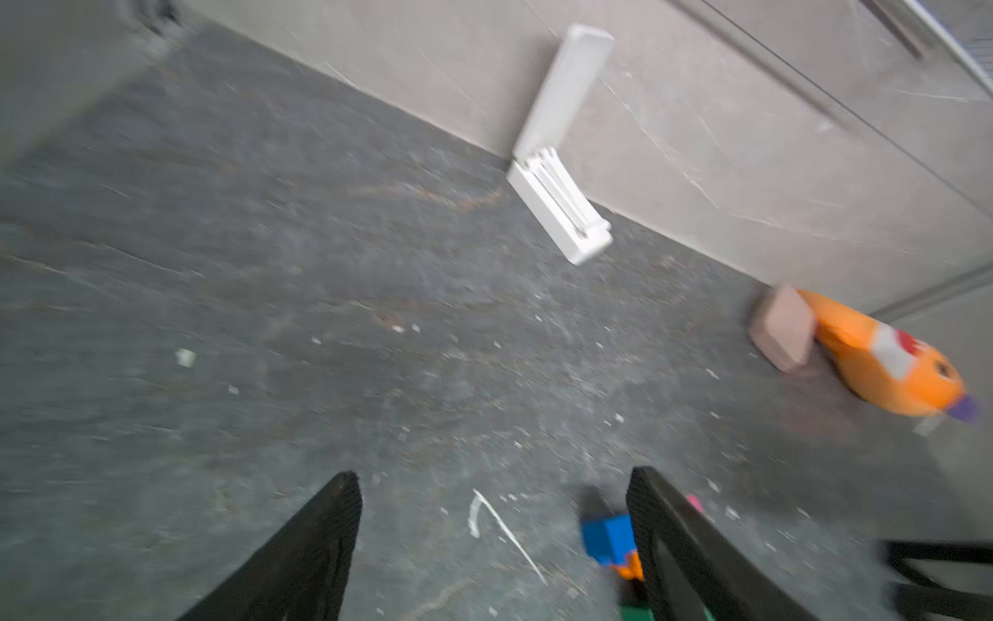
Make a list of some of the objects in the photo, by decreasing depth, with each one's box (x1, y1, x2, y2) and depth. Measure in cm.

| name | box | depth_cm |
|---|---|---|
| pink block | [749, 285, 816, 372] | 48.7 |
| blue toy block | [581, 515, 636, 566] | 23.5 |

